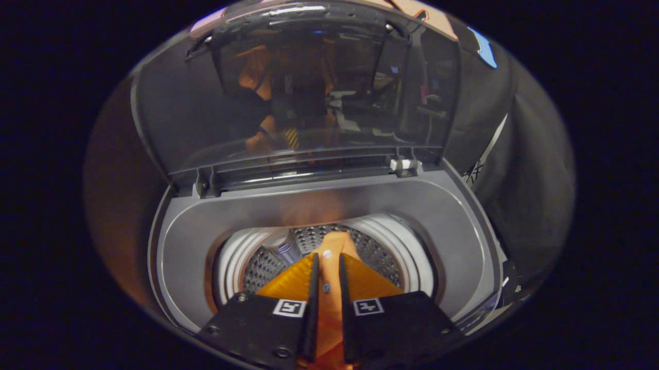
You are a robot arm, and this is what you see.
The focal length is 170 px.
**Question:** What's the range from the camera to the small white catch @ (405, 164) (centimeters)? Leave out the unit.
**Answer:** 19.4

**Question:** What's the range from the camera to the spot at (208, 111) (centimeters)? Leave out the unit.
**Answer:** 11.5

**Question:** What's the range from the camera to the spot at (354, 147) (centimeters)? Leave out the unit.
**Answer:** 19.1

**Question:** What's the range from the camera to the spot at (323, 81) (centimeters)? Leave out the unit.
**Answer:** 12.1

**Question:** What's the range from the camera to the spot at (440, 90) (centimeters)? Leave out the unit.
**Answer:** 13.2

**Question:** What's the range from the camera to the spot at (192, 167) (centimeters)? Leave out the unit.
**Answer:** 16.1

